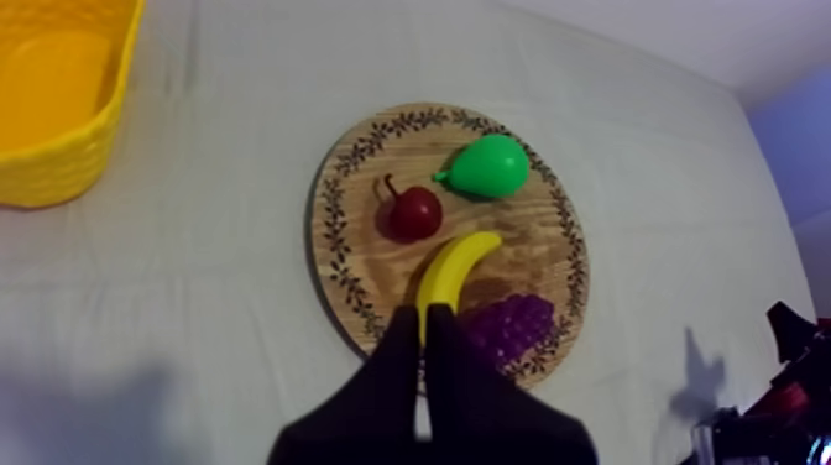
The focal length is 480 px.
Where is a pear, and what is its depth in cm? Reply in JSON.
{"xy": [491, 167], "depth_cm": 48.3}
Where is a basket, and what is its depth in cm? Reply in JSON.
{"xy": [57, 98], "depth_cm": 35.7}
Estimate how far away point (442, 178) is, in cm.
51.7
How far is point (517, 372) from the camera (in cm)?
46.1
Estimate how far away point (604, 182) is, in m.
0.636
